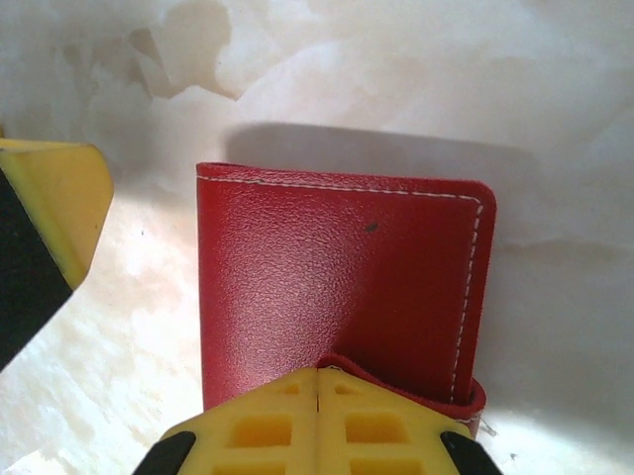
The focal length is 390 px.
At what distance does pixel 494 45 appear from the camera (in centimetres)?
7.9

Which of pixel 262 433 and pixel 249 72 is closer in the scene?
pixel 262 433

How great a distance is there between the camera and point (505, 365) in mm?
92

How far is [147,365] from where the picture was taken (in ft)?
0.516

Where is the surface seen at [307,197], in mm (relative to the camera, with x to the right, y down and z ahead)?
(-2, -10, 88)

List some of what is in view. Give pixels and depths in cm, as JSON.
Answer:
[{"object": "card holder", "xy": [337, 267], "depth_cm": 8.8}]

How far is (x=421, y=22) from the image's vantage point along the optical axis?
8.4cm

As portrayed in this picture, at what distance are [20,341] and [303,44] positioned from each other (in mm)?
96

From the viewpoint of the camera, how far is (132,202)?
0.459ft

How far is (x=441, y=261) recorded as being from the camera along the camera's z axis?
0.079m

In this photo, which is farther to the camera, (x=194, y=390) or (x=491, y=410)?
(x=194, y=390)

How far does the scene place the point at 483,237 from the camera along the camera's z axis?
0.249 ft

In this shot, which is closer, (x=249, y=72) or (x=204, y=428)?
(x=204, y=428)

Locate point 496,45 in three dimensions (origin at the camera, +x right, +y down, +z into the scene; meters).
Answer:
(0.037, -0.040, 0.079)

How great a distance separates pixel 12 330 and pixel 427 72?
107 millimetres

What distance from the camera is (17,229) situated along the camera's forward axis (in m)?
0.080

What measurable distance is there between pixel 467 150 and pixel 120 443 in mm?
194

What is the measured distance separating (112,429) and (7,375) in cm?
9.2
